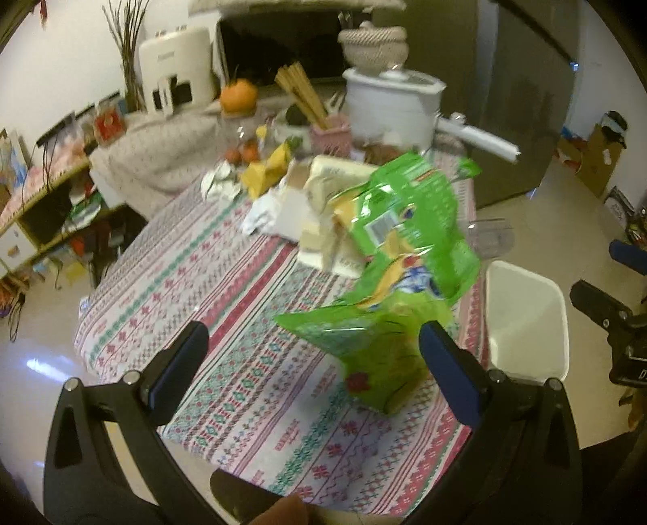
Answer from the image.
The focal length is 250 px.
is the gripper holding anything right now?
no, nothing that i can see

Determine whether point [139, 322] is positioned farther from the camera than the yellow wrapper located at [263, 174]. True or false?
false

Which one is less deep in the scene, point [282, 453] or the orange located at [239, 95]?
point [282, 453]

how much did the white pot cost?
can't tell the price from a photo.

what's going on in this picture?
a gripper is reaching over a cluttered table with a patterned cloth, crumpled green bags, other wrappers, a white pot and an empty white bin at its side.

Find the depth of point [212, 130]. Use cm.
60.8

Which has the lower depth value, the patterned tablecloth located at [210, 283] or the crumpled green snack bag located at [401, 255]?
crumpled green snack bag

